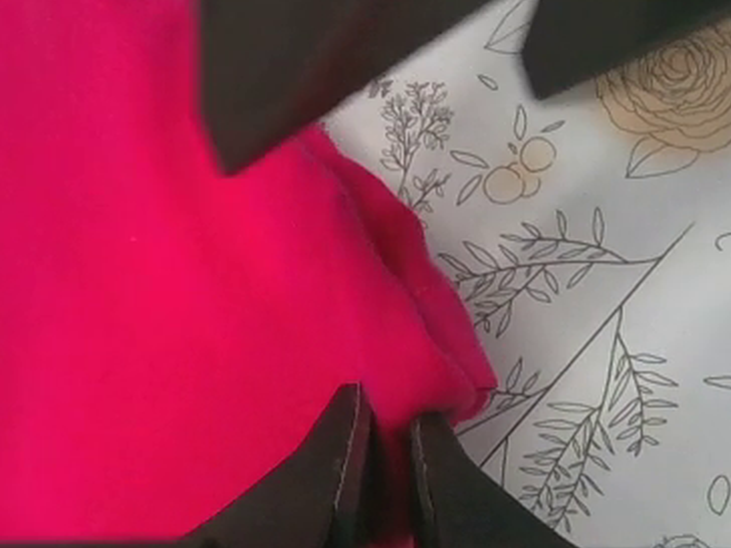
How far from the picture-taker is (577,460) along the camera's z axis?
0.176 meters

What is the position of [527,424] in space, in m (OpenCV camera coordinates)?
(0.038, 0.035, 0.181)

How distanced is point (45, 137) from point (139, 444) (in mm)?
81

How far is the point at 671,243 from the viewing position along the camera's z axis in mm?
174

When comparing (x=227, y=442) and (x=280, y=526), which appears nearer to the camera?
(x=280, y=526)

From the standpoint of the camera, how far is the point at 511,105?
18.8cm

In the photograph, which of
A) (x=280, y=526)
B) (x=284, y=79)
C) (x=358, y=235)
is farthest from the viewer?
(x=358, y=235)

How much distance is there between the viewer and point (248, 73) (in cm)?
10.8

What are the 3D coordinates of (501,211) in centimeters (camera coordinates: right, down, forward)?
(3.2, -1.5, 18.7)

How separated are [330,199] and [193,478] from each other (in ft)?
0.236

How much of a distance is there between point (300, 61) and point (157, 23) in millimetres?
107

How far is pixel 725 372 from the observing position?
16.8cm

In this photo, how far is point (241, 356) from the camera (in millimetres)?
179

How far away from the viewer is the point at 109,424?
0.190 m

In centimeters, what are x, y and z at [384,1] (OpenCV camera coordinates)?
(0.2, -2.9, 8.6)

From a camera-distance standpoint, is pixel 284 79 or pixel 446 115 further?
pixel 446 115

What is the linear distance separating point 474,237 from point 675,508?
7.6 centimetres

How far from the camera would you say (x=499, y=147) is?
18.8 centimetres

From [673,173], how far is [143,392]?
0.435 feet

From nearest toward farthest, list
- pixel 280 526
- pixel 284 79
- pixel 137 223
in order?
1. pixel 280 526
2. pixel 284 79
3. pixel 137 223

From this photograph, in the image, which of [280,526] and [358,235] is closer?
[280,526]

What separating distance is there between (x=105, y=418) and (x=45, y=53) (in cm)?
9.3

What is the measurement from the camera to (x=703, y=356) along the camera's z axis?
0.170m
